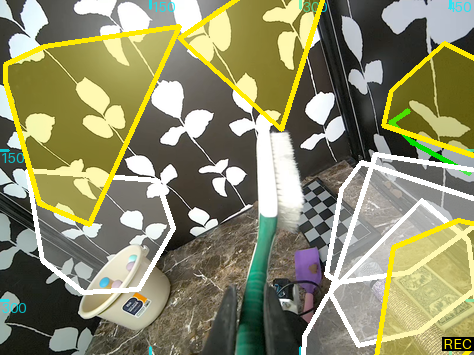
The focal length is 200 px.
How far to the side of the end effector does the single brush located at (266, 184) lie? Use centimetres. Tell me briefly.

Close to 1.1 cm right.

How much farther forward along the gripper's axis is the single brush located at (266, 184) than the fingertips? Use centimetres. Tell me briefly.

The single brush located at (266, 184): 5.2 cm.

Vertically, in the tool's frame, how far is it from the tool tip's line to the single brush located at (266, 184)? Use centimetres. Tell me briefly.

Looks like 2.9 cm up.

